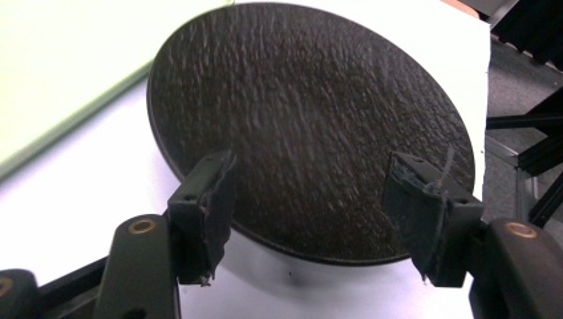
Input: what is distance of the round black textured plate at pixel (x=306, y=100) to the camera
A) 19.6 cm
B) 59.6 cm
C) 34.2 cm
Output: A)
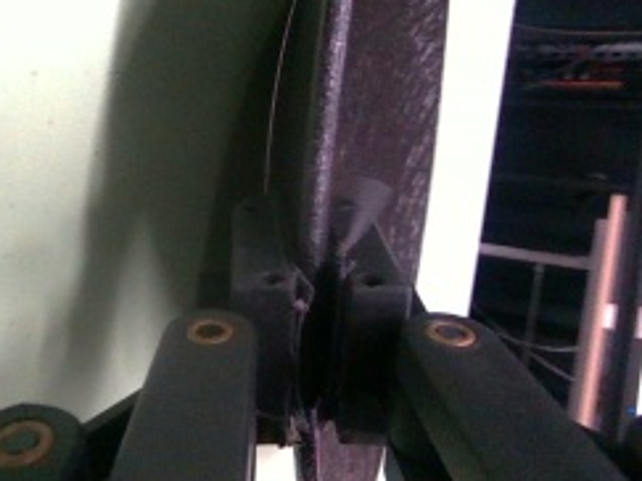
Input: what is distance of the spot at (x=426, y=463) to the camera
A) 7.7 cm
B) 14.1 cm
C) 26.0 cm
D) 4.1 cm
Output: A)
